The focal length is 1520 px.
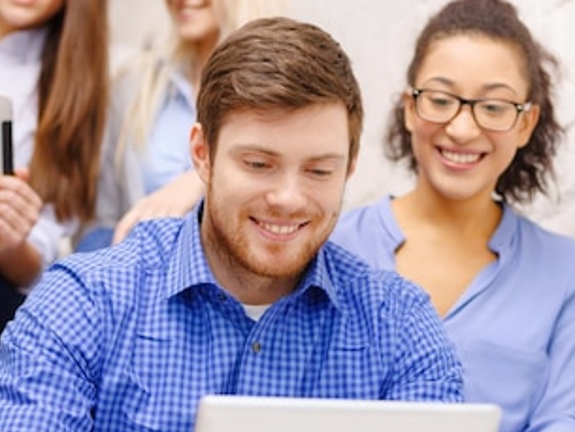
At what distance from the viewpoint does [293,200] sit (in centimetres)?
145

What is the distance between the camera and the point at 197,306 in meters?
1.49

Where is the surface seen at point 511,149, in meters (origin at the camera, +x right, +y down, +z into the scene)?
(0.29, -0.08, 1.94)

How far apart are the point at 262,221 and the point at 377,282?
155mm

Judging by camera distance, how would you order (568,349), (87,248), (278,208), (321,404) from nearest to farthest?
(321,404), (278,208), (568,349), (87,248)

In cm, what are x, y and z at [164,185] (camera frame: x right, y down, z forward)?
(-18, -5, 230)

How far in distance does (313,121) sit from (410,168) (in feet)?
2.36

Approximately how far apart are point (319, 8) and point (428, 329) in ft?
5.64

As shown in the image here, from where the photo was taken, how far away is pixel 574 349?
187 cm

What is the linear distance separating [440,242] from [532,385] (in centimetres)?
24

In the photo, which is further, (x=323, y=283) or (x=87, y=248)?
(x=87, y=248)

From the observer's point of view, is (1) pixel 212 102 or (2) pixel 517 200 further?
(2) pixel 517 200

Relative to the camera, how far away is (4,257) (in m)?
2.14

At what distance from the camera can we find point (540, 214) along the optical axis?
2.23 metres

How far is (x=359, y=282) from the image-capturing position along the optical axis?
1.55 metres

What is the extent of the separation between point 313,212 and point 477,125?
0.49 meters

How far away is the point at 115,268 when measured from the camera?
1494 millimetres

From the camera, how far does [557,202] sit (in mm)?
2143

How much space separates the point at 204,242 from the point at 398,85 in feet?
3.91

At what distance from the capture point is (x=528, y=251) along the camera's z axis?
1.96 metres

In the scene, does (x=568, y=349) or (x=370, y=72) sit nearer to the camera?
(x=568, y=349)

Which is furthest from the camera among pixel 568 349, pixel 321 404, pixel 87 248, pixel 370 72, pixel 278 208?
pixel 370 72

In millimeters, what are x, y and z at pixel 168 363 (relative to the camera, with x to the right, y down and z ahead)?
(-113, 140, 1454)
